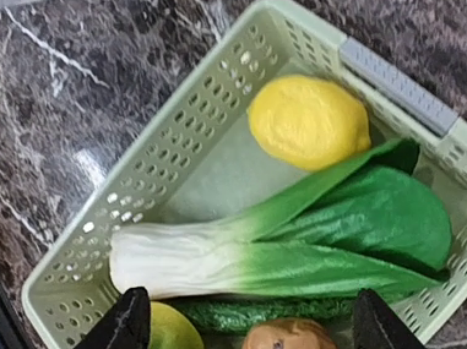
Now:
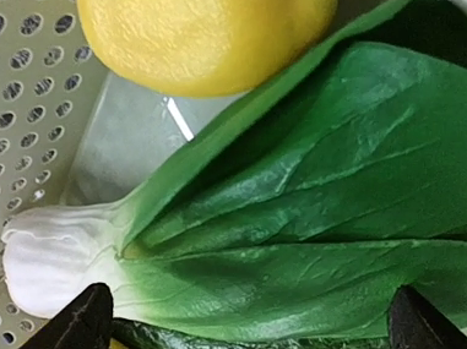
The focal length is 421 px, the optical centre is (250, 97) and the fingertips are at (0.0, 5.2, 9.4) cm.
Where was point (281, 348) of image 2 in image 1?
[306, 306]
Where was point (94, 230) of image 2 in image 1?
[205, 236]
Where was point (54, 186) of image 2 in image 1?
[149, 213]
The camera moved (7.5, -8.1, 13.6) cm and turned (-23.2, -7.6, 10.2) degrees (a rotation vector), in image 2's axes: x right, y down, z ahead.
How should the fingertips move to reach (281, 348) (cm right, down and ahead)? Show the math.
In image 1: (306, 306)
Lens distortion: significant, but it mostly cancels in the depth
With the camera's turn undone = (306, 306) rotated by (23.2, 7.6, -10.2) degrees = (375, 108)
Shift in y = 108 - 348 = -240 px
Pixels from centre = 108 - 97 = 11 px
Depth = (focal length * move down - pixels from centre * move ahead) / shift = (421 * (-8.1) - 11 * 13.6) / (-240) = (-3410.1 - 149.6) / (-240) = -3559.7 / (-240) = 14.8 cm
Right of the camera ≈ 1.3 cm
Down from the camera ≈ 10.1 cm
Offset = (right, down, depth) - fingertips = (1.3, 10.1, 14.8) - (0.0, 5.2, 9.4) = (1.3, 4.9, 5.4) cm
Between the fingers? no
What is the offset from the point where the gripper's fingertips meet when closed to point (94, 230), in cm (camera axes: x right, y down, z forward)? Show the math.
In image 1: (205, 236)
Lens distortion: significant, but it mostly cancels in the depth
With the camera's turn undone = (205, 236) rotated by (23.2, 7.6, -10.2) degrees = (271, 62)
Shift in x = 271 - 94 = 177 px
Pixels from centre = 271 - 250 = 21 px
Depth = (focal length * move right - pixels from centre * move ahead) / shift = (421 * 7.5 - 21 * 13.6) / 177 = (3157.5 - 285.6) / 177 = 2871.9 / 177 = 16.2 cm
Right of the camera ≈ -6.5 cm
Down from the camera ≈ 5.6 cm
Offset = (right, down, depth) - fingertips = (-6.5, 5.6, 16.2) - (0.0, 5.2, 9.4) = (-6.5, 0.4, 6.8) cm
Between the fingers? no
